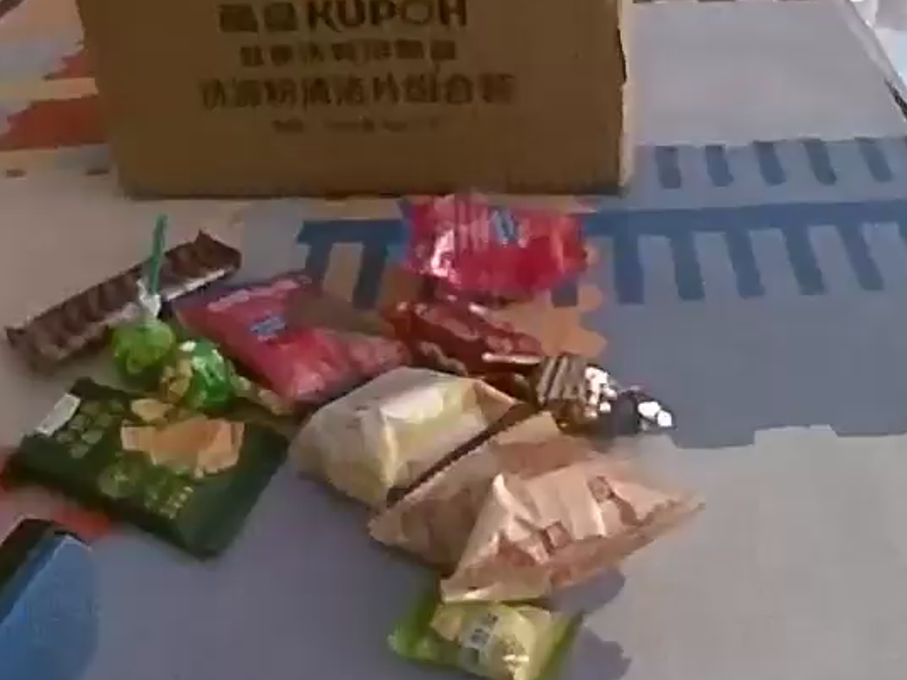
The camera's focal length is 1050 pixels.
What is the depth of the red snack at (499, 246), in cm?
37.6
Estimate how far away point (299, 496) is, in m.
0.31
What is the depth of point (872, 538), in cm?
28.3
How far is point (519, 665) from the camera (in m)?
0.24
